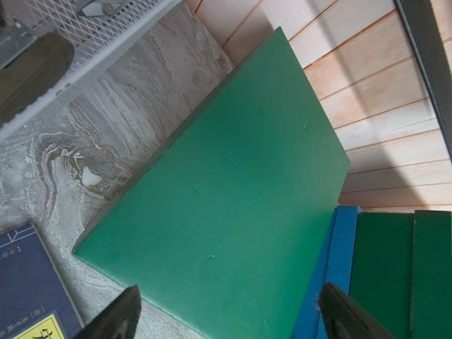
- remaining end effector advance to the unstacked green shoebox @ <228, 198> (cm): 11
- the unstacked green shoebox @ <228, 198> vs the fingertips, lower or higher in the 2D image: higher
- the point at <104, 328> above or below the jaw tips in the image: below
